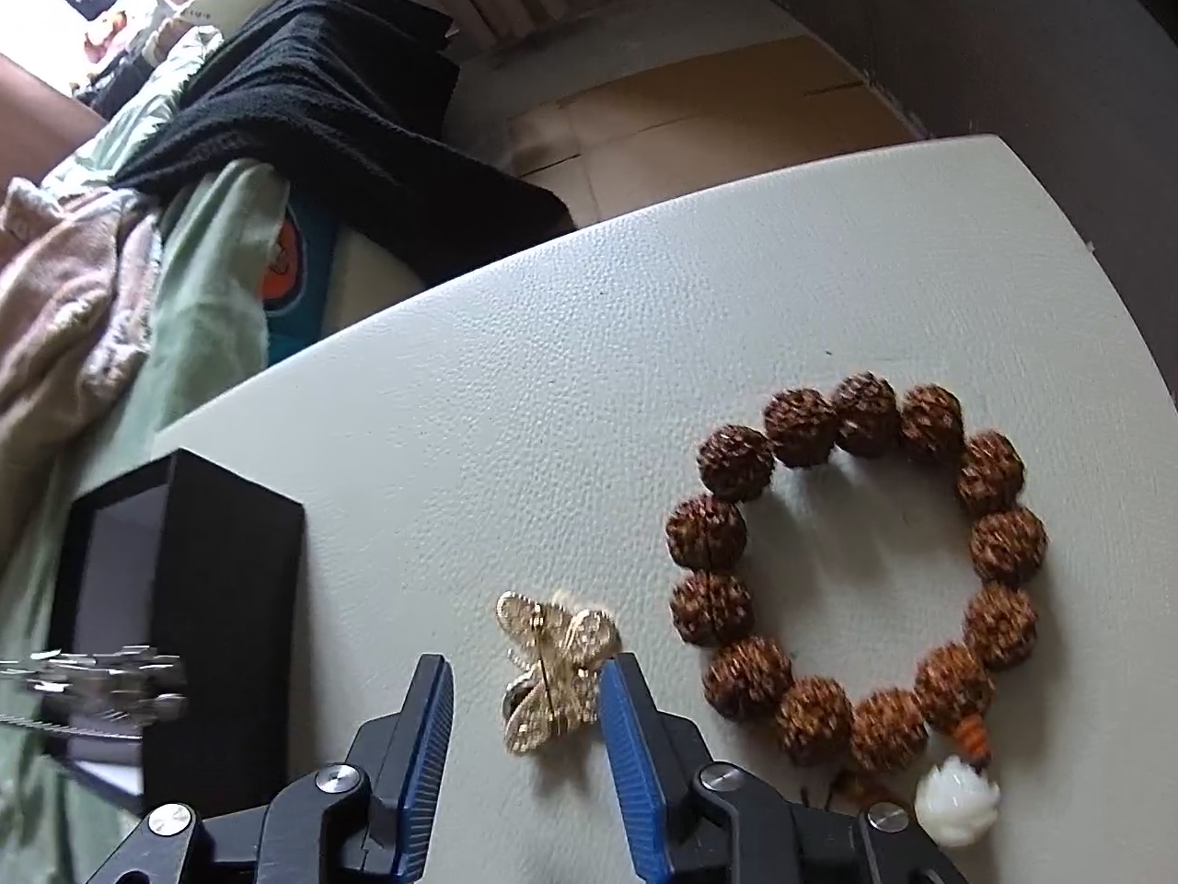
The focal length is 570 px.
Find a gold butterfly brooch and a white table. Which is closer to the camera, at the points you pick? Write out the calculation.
Gold butterfly brooch: pixel (554, 684), depth: about 13.8 cm
White table: pixel (511, 374), depth: about 17.6 cm
Comparison: 13.8 < 17.6
Answer: gold butterfly brooch
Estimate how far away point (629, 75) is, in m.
0.850
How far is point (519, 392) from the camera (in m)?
0.172
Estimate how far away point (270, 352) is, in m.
0.431
